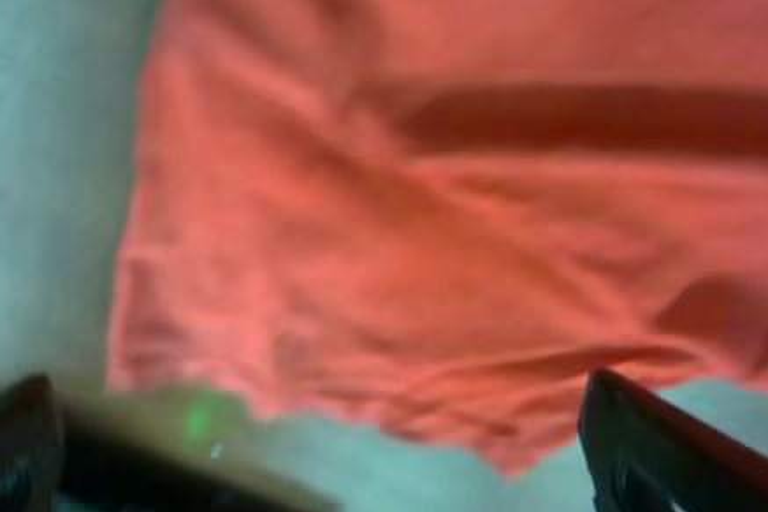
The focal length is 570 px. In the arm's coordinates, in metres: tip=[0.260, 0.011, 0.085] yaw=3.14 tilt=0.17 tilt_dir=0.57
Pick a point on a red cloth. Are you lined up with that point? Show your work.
Red cloth: pixel (512, 150)
Spot straight below the gripper: (367, 153)
Gap right in the image ~ 0.042 m
Gap up in the image ~ 0.004 m
Image right, in the arm's axes = (cos(yaw), sin(yaw)) = (cos(3.14), sin(3.14)) = (-1.000, 0.002)
Image up, in the arm's axes = (-sin(yaw), cos(yaw)) = (-0.002, -1.000)
Move = gap right * image right + gap up * image up = 0.042 * (-1.000, 0.002) + 0.004 * (-0.002, -1.000) = (-0.042, -0.004) m
New position = tip + move = (0.260, 0.011) + (-0.042, -0.004) = (0.218, 0.007) m
Distance to move = sqrt((-0.042)**2 + (-0.004)**2) = 0.042 m
Lined up (within 0.02 m)? 0.042 >= 0.02, so no
